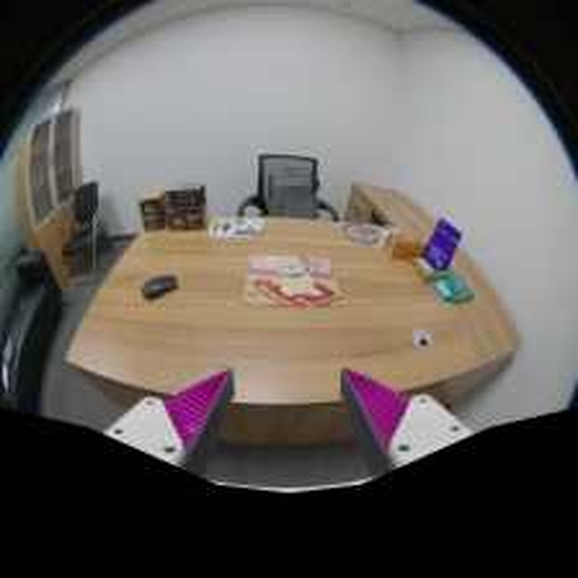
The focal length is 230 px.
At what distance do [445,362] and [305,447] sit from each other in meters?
0.811

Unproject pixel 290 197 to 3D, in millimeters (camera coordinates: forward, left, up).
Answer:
(1377, -6, 583)

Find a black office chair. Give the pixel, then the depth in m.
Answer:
(292, 187), 1.375 m

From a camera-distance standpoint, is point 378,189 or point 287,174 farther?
point 378,189

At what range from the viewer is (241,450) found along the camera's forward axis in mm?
866

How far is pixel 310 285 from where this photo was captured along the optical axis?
626 millimetres

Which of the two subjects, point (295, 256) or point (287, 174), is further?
point (287, 174)

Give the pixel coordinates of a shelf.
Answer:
[58,187]

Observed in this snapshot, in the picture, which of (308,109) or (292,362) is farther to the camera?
(308,109)

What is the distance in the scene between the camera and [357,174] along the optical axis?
1.773m

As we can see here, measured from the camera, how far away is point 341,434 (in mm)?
746

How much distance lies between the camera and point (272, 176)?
4.384 feet

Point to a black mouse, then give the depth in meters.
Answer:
(161, 285), 0.533 meters

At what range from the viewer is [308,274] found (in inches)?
25.89

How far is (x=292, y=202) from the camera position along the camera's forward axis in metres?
1.382

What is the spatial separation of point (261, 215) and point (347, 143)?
97.6 centimetres

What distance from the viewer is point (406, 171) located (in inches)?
59.49

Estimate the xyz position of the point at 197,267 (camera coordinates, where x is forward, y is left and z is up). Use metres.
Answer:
(0.638, 0.276, 0.062)

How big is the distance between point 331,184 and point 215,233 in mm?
1435

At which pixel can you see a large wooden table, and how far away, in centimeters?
[259, 331], 49.8 centimeters

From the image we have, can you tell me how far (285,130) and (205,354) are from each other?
5.839ft
